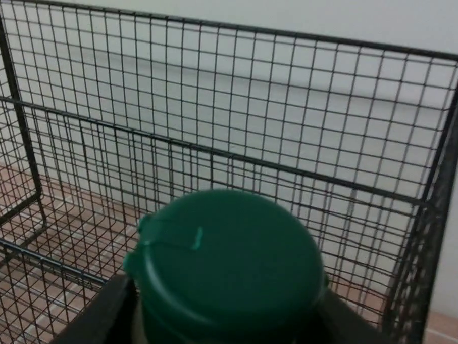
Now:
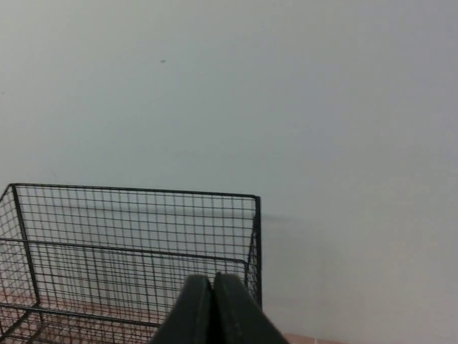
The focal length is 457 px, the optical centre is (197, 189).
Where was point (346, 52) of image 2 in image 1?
out of view
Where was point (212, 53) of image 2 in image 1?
out of view
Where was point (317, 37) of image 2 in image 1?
out of view
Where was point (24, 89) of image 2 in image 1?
out of view
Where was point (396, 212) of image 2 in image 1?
out of view
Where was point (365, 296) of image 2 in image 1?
out of view
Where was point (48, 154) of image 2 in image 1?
out of view
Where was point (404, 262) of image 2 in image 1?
out of view
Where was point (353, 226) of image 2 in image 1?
out of view
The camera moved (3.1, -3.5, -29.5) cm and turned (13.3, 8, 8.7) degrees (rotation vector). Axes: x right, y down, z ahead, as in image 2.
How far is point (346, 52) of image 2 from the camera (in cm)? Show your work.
Match in image 1: out of view, so can't triangulate
Depth by eye ≈ 54.2 cm
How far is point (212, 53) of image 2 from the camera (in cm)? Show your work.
Match in image 1: out of view, so can't triangulate
Depth by eye ≈ 59.2 cm
